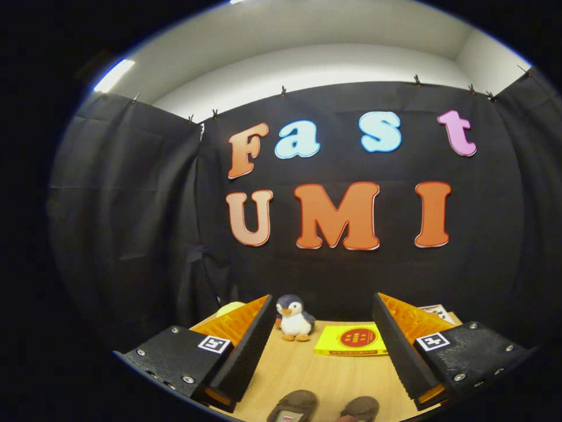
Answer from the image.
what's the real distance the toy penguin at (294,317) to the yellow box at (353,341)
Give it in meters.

0.242 m.

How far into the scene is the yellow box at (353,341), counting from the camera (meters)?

0.467 m.

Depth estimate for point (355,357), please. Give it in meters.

0.412 m.

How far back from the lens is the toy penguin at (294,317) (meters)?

0.620 m.

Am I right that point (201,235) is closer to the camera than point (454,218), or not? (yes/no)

No.

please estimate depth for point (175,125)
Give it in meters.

1.157 m.

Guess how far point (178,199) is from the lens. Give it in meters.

1.135 m.

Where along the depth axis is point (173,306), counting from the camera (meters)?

0.979 m.

